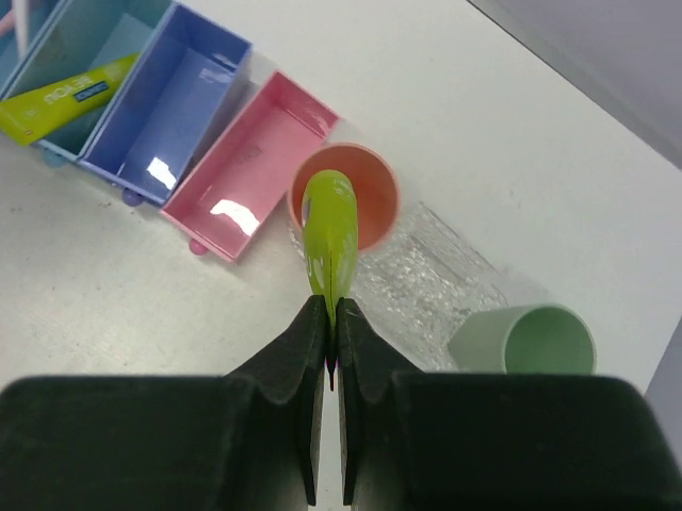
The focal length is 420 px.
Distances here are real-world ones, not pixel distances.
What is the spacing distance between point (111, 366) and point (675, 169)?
2.291 ft

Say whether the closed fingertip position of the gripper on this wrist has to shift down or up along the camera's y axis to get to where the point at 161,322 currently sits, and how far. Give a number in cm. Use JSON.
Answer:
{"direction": "down", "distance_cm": 4.8}

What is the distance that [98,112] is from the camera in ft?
1.258

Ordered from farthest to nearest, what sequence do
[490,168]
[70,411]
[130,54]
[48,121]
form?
[490,168], [130,54], [48,121], [70,411]

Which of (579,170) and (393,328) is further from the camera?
(579,170)

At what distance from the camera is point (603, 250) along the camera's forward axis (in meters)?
0.504

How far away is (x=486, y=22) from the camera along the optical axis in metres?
0.500

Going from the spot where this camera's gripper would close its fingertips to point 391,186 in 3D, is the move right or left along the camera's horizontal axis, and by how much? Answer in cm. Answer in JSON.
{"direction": "right", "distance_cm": 4.4}

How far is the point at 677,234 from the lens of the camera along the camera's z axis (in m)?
0.525

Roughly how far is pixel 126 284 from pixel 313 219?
0.313 metres

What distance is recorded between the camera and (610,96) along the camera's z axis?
0.535 m

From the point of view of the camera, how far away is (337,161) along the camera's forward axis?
341 mm

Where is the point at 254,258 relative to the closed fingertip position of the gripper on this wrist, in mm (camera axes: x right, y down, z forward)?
(-84, -14, 281)

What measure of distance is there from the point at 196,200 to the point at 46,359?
0.204 metres

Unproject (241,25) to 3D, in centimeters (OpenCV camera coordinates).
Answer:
(-10.5, -24.6, 44.6)

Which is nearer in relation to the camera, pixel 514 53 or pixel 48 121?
pixel 48 121

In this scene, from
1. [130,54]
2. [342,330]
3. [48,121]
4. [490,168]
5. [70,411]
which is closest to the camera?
[70,411]

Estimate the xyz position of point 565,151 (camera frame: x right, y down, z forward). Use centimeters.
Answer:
(27.5, -12.4, 50.5)

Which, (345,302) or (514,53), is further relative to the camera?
(514,53)

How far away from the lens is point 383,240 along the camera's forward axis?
0.319 m

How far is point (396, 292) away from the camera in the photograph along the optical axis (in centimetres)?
45.2

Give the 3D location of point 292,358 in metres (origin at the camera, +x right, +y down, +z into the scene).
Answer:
(-0.010, 0.022, 0.088)

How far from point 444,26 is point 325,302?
1.546 feet

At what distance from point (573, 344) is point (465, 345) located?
0.092 metres

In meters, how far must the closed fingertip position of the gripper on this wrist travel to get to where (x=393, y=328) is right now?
0.313

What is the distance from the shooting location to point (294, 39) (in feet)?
1.496

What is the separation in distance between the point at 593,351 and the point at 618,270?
8.54 inches
